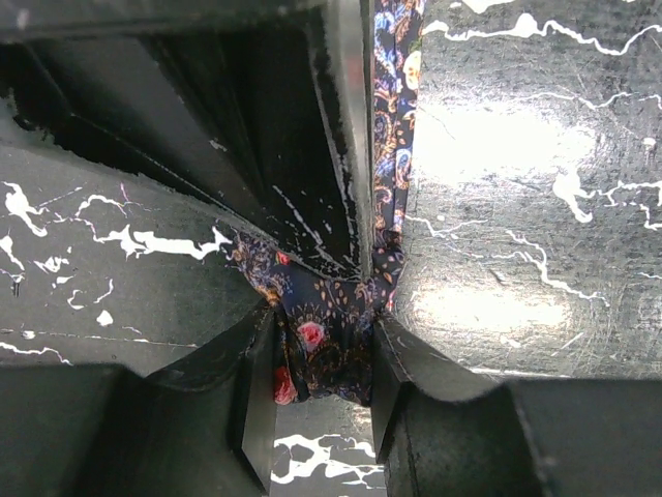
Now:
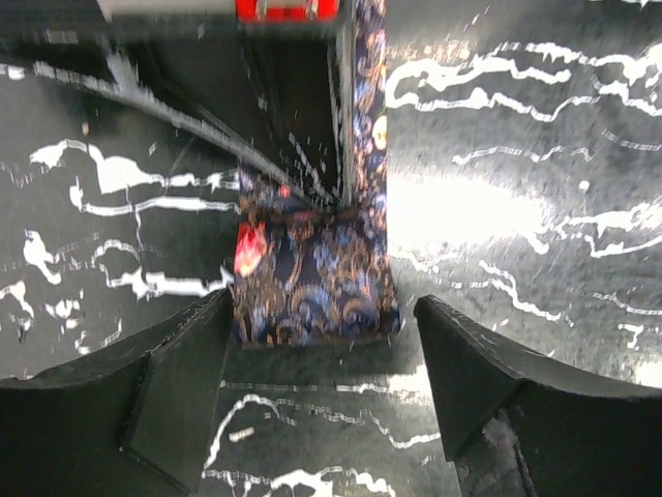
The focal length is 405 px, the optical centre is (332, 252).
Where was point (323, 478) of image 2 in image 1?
[321, 442]
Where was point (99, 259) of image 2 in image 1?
[84, 211]
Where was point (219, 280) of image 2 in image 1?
[212, 242]
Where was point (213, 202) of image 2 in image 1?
hidden
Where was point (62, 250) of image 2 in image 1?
[45, 204]
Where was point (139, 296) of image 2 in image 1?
[128, 253]
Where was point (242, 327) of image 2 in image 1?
moved
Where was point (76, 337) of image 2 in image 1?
[67, 293]
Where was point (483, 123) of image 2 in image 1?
[530, 58]
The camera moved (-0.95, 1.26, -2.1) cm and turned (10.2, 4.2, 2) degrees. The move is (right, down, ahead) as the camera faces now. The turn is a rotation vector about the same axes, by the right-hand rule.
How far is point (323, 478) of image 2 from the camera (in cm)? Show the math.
Same point in image 1: (321, 442)
Lens distortion: small
With the camera's turn undone = (321, 442) rotated by (-10.2, -4.2, -2) degrees = (297, 541)
Parallax in y = 541 − 478 = 63 px
Pixels from centre = 541 − 252 = 289 px
Depth = (focal length × move down − pixels from centre × move ahead) / parallax = (405 × 1.26 − 289 × (-2.1)) / 63 = (510.3 − (-606.9)) / 63 = 1117.2 / 63 = 17.7 cm
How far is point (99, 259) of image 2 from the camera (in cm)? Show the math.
Same point in image 1: (84, 211)
Lens distortion: small
With the camera's turn undone = (84, 211) rotated by (-10.2, -4.2, -2) degrees = (41, 293)
Parallax in x = 41 − 99 = -58 px
Pixels from centre = 41 − 332 = -291 px
Depth = (focal length × move right − pixels from centre × move ahead) / parallax = (405 × (-0.95) − (-291) × (-2.1)) / (-58) = (-384.75 − 611.1) / (-58) = -995.85 / (-58) = 17.2 cm
